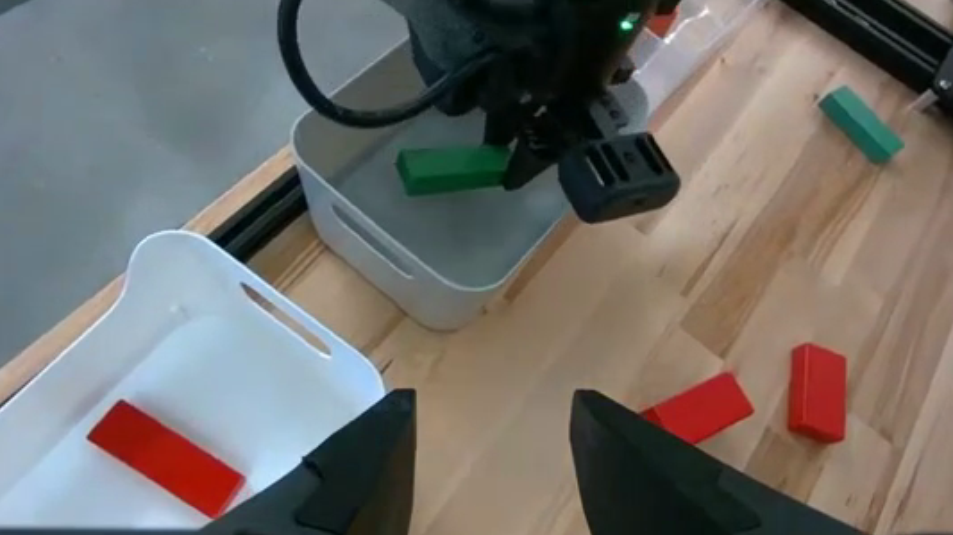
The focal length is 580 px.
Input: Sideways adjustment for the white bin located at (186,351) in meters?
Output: Left 0.16 metres
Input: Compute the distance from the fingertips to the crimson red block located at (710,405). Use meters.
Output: Approximately 0.27 metres
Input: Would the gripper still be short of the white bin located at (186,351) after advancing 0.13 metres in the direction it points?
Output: Yes
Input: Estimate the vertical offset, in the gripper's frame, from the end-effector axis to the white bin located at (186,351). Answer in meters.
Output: Down 0.07 metres
